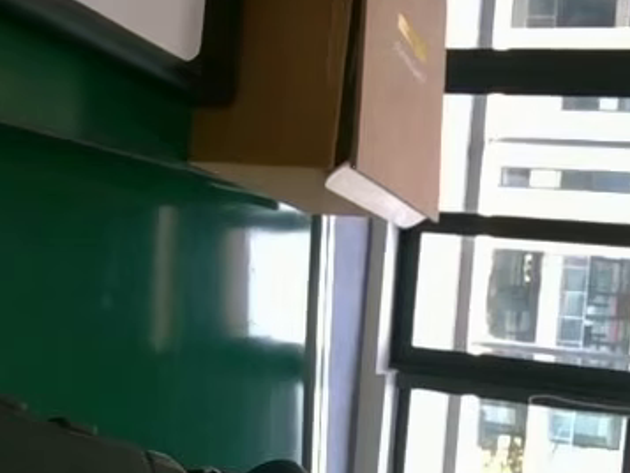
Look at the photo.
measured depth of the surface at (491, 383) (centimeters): 210
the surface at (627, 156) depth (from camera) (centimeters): 204
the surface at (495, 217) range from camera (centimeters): 218
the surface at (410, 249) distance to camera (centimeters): 227
